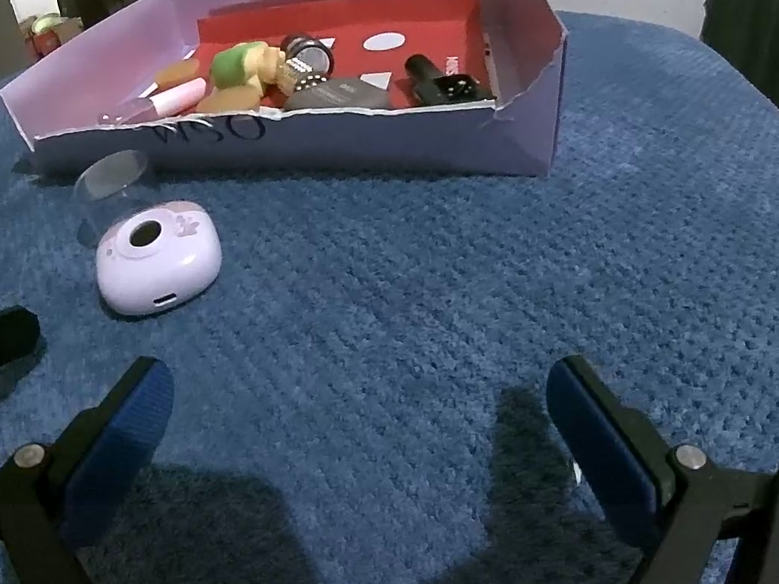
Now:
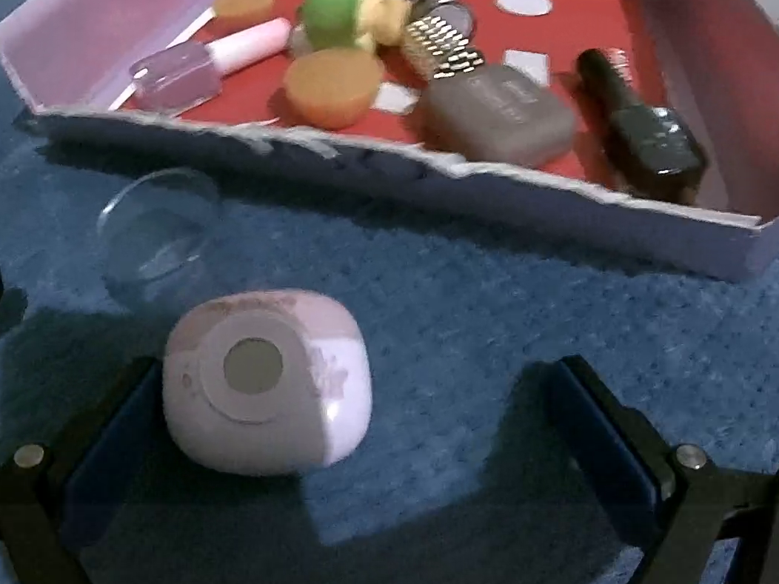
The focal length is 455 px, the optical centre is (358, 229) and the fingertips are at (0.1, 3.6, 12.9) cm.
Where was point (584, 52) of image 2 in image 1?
[409, 58]
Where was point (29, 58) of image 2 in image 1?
[26, 113]
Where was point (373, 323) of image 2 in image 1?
[239, 228]
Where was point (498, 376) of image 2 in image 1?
[319, 243]
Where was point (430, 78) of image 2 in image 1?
[290, 94]
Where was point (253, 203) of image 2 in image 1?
[177, 182]
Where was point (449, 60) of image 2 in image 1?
[303, 80]
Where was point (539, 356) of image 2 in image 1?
[349, 230]
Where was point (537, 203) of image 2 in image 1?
[339, 133]
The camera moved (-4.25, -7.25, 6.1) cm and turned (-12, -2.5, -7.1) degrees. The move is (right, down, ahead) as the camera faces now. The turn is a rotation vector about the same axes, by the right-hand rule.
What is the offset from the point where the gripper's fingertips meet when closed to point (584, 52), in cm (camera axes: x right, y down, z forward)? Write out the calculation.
Match in image 1: (409, 58)
Lens distortion: too large to triangulate
Estimated depth ≈ 17.1 cm
Right of the camera ≈ 9.9 cm
Down from the camera ≈ -7.8 cm
From the fingertips = (right, down, depth) - fingertips = (9.9, -7.8, 17.1) - (0.1, 3.6, 12.9) = (9.8, -11.4, 4.2) cm
Between the fingers? no
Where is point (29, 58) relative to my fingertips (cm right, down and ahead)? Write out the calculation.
Match in image 1: (26, 113)
Lens distortion: too large to triangulate
Estimated depth ≈ 16.0 cm
Right of the camera ≈ -15.4 cm
Down from the camera ≈ -8.0 cm
From the fingertips = (right, down, depth) - fingertips = (-15.4, -8.0, 16.0) - (0.1, 3.6, 12.9) = (-15.5, -11.6, 3.1) cm
Between the fingers? no
